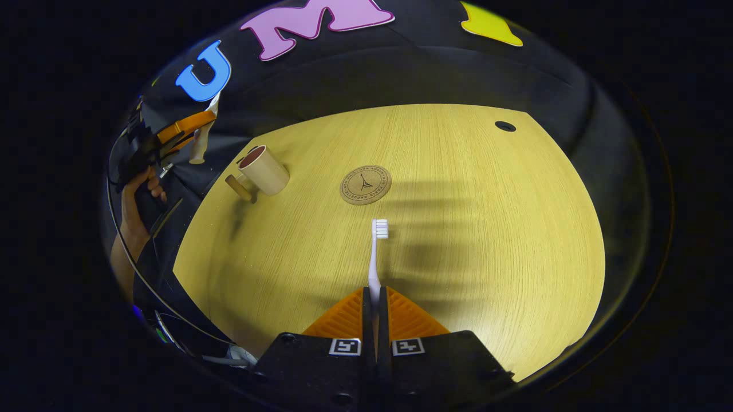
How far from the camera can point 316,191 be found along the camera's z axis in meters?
0.345

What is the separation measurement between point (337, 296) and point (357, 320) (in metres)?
0.145

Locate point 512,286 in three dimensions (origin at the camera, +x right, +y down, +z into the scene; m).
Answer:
(0.182, 0.108, 0.158)

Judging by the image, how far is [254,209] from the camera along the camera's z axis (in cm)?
37.6

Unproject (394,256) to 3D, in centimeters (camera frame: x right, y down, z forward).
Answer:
(3.5, 6.6, 23.4)

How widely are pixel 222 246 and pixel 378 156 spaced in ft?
1.447

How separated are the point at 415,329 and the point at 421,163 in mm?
295

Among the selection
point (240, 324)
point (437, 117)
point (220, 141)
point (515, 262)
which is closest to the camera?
point (515, 262)

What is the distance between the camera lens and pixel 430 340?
0.204 ft

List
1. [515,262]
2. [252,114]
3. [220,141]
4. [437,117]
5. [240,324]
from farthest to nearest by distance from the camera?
[220,141] > [252,114] > [437,117] > [240,324] > [515,262]

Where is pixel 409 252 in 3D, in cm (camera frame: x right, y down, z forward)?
(5.5, 6.1, 23.1)

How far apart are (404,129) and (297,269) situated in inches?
15.51

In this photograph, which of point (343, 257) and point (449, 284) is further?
point (343, 257)

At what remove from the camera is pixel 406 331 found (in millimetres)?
80

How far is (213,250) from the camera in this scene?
1.130 feet

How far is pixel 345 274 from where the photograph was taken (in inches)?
9.38

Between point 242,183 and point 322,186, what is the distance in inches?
12.40

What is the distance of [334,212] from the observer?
1.000 feet

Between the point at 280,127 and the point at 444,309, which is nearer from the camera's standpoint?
the point at 444,309

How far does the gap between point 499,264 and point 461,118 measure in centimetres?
38.7

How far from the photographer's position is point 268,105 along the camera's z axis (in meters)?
0.465

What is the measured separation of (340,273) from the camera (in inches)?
9.49

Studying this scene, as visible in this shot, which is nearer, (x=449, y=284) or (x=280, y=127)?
(x=449, y=284)
